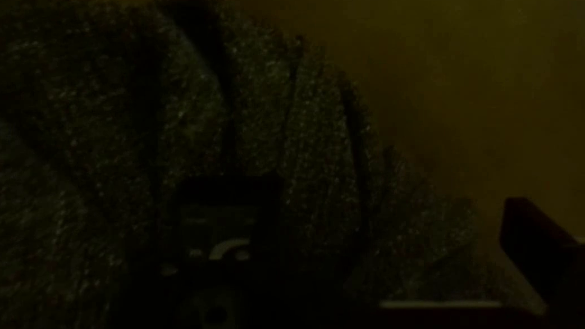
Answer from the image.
camera range to point (x=543, y=91): 12 in
point (x=110, y=95)-point (x=491, y=140) closer to camera: Point (x=110, y=95)
point (x=396, y=92) to point (x=59, y=85) straight line: 8 in
point (x=396, y=92) depth (from camera): 11 in
